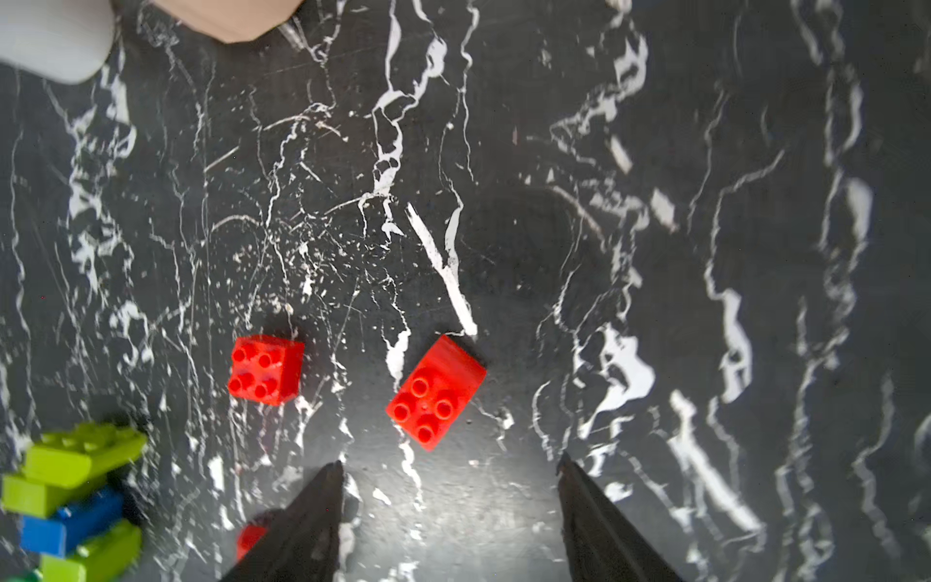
1. What is the two-direction offset between the gripper axis and the tan pot located at x=234, y=21, in cm?
left by 12.7, up by 13.6
2. What is the forward (approach-axis) distance from the jaw tips to the tan pot located at x=234, y=21, in cm?
16.9
3. How far ahead, along the approach direction, is the red lego brick located at x=441, y=384 from the gripper fingers, in cm?
7.0
4. Is the red lego brick located at x=441, y=384 on the gripper's line, within 5 cm? Write 1 for yes and 0 for no.
1
